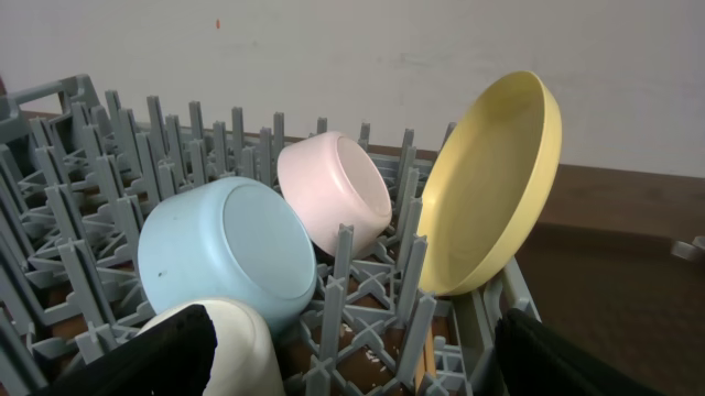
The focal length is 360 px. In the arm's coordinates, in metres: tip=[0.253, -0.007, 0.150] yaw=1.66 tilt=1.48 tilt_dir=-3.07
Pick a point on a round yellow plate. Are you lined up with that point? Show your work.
Round yellow plate: pixel (490, 179)
Going straight down, the gripper lands: below the picture
Offset right in the picture ≈ 0.119 m
Offset up in the picture ≈ 0.198 m
Picture right, in the arm's axes = (cos(yaw), sin(yaw)) = (cos(1.66), sin(1.66)) = (-0.089, 0.996)
Picture up, in the arm's axes = (-sin(yaw), cos(yaw)) = (-0.996, -0.089)
Move = offset right · picture right + offset up · picture up = 0.119 · (-0.089, 0.996) + 0.198 · (-0.996, -0.089) = (-0.208, 0.101) m
Target = tip + move = (0.253, -0.007) + (-0.208, 0.101) = (0.045, 0.094) m
Distance to move = √((-0.208)² + 0.101²) = 0.231 m
Lined up (within 0.02 m)? 0.231 ≥ 0.02, so no
